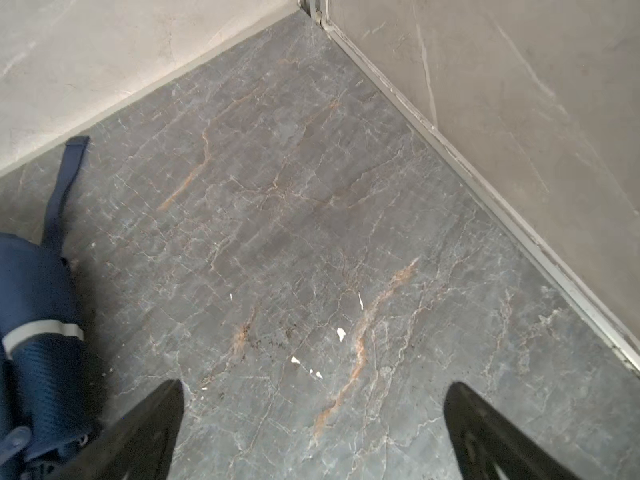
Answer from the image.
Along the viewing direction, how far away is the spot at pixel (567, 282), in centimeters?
25.8 centimeters.
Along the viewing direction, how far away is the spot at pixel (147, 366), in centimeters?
25.4 centimeters.
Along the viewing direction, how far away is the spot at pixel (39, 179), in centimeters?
34.0 centimeters.
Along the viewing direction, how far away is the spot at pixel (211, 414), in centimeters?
23.7 centimeters.
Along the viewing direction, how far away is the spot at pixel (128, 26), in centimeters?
32.4 centimeters.
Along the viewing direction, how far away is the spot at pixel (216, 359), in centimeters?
25.1 centimeters.
